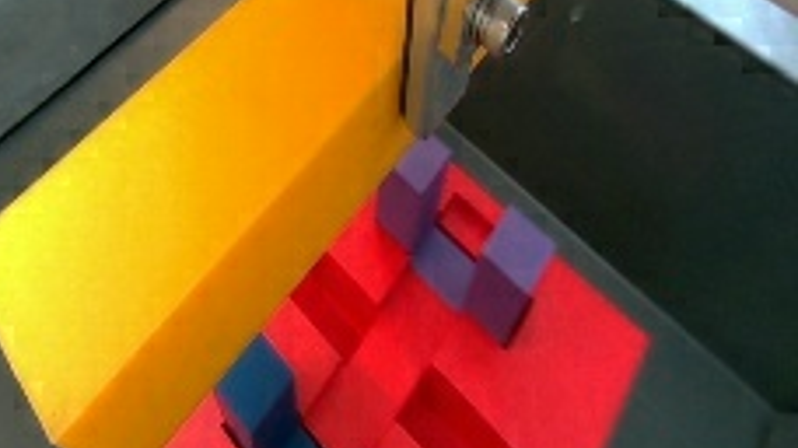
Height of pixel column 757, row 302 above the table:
5.2 cm
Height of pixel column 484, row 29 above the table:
29.4 cm
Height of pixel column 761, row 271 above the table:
7.0 cm
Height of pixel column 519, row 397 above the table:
5.4 cm
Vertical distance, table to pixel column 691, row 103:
12.3 cm
